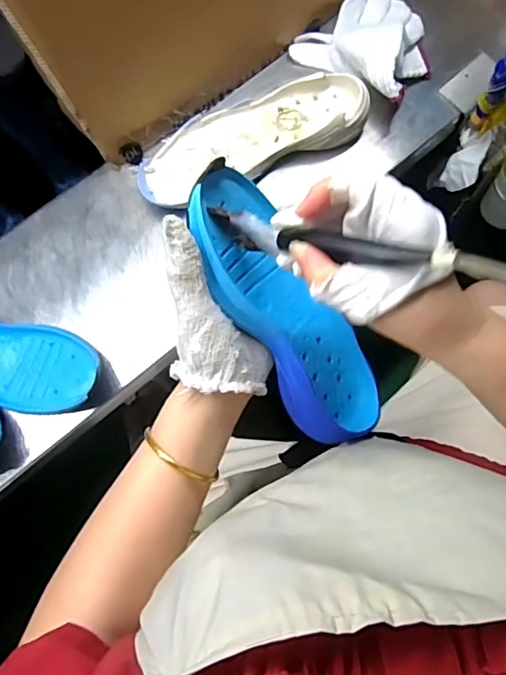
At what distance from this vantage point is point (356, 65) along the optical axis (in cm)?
59.9

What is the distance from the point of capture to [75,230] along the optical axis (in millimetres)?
599

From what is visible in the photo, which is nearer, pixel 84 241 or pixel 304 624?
pixel 304 624

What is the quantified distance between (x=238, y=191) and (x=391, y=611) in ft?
0.887

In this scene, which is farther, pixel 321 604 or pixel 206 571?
pixel 206 571

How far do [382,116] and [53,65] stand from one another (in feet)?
1.251

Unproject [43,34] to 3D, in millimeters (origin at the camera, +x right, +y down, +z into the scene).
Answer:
(-179, -259, 417)

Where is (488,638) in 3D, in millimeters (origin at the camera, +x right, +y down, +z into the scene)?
(96, 121, 213)

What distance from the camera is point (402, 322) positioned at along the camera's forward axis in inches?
11.24

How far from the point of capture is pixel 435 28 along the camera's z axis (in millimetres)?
623

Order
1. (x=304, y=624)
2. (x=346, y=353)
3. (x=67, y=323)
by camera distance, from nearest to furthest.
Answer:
(x=304, y=624) < (x=346, y=353) < (x=67, y=323)

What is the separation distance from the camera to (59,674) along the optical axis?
262mm

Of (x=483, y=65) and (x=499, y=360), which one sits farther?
(x=483, y=65)

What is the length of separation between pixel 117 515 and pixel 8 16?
1.267 ft

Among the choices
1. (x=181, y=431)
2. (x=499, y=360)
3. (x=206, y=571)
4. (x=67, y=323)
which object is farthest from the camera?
(x=67, y=323)

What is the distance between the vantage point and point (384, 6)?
63.4 centimetres

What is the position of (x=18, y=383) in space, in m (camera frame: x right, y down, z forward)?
(-0.245, 0.046, 0.549)

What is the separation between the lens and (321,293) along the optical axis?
28.4cm

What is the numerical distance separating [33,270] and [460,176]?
553 mm

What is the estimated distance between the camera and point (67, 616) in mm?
320

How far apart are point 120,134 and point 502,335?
465 millimetres

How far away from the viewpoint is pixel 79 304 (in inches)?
22.71

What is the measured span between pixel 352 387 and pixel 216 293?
0.148 m
